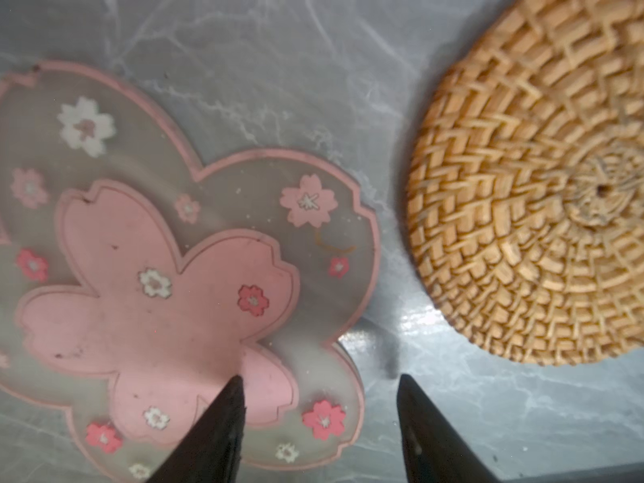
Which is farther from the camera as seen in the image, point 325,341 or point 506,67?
point 325,341

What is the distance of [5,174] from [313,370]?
0.371 ft

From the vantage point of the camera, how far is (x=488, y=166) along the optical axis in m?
0.071

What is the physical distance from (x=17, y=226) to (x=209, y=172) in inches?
2.57

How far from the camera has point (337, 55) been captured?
69 mm

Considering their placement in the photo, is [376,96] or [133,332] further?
[133,332]

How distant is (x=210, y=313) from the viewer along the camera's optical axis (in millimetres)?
94

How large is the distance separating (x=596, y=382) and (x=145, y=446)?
0.180 meters

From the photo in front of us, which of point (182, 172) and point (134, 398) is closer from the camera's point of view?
point (182, 172)

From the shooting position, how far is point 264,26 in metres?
0.067

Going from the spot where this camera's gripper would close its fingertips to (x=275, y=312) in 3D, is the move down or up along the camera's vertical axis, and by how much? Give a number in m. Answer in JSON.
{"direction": "up", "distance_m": 0.026}

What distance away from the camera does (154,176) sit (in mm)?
79

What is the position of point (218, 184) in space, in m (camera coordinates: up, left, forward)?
(0.016, 0.031, 0.080)

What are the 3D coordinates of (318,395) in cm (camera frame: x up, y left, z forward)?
(-5.5, 0.1, 10.6)

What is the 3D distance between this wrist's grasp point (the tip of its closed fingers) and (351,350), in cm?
1.7

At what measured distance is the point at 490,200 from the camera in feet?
0.243

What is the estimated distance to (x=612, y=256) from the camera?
0.260 feet

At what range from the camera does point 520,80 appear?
2.55 inches

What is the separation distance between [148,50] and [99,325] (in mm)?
85

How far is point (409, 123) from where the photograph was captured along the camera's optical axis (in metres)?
0.074

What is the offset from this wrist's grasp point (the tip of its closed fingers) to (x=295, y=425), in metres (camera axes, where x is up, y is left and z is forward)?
(-0.021, 0.010, 0.016)

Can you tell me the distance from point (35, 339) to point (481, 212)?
0.511 feet

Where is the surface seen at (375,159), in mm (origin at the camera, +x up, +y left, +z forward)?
(22, -15, 77)

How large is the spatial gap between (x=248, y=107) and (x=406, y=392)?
92 mm

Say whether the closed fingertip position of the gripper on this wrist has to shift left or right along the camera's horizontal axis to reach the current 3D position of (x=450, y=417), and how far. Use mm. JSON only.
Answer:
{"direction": "right", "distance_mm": 52}
